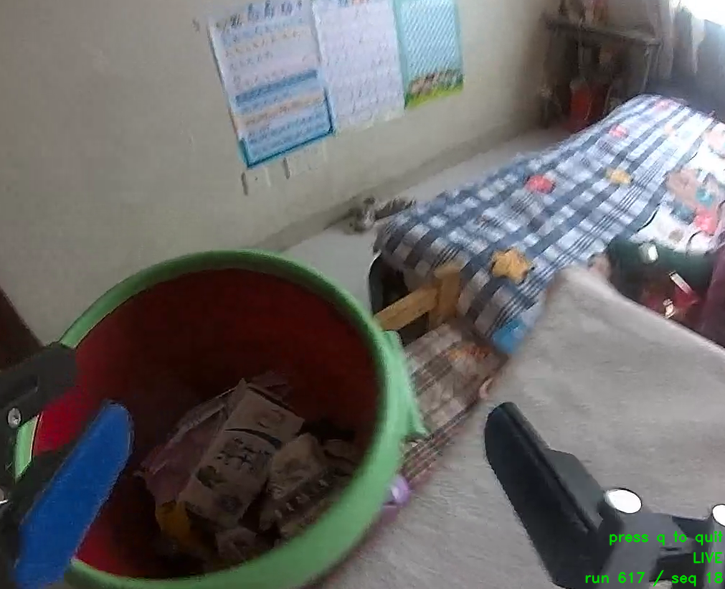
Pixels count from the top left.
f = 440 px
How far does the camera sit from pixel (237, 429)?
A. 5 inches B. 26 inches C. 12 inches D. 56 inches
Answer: C.
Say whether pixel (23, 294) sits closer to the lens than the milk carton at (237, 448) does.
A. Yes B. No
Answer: B.
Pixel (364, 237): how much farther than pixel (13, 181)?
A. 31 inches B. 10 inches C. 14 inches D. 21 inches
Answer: A.
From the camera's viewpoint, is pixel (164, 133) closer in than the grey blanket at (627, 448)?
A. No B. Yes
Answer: A.
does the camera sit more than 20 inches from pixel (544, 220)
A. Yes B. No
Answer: A.
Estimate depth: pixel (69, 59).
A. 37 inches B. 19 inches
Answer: A.
